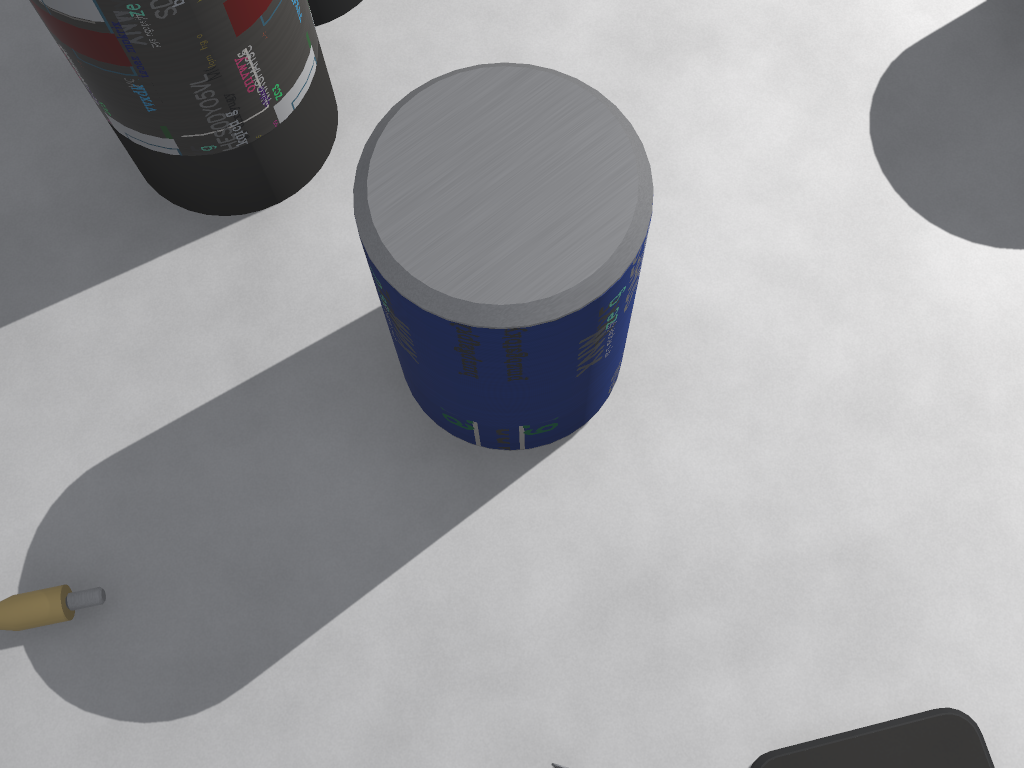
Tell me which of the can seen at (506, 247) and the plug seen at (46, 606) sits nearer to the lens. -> The can, I think.
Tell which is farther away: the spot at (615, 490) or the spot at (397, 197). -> I think the spot at (615, 490).
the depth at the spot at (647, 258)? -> 38.2 cm or so.
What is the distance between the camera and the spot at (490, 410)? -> Approximately 31.8 cm.
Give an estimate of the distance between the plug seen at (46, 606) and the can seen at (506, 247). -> Close to 18.6 cm.
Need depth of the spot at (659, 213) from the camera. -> 38.8 cm.
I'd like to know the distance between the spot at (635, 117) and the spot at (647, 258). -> Around 5.7 cm.
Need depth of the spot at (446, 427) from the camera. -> Close to 35.3 cm.
